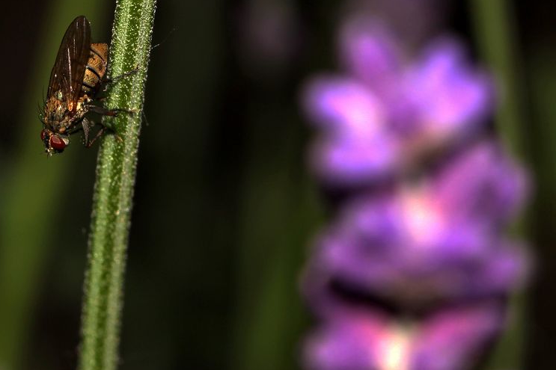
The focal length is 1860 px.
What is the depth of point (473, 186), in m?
0.100
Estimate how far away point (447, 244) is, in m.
0.100
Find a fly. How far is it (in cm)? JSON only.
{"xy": [76, 89], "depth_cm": 10.4}
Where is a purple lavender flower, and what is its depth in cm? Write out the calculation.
Position in the image: (432, 234)
Edges: (323, 270), (522, 198)
Span in the image = sqrt((522 - 323)^2 + (270 - 198)^2) = 212 px
Physical span: about 1.1 cm
Distance from the camera = focal length * physical span / span in the image = 1860 * 1.1 / 212 = 9.7 cm
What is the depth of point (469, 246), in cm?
9.8
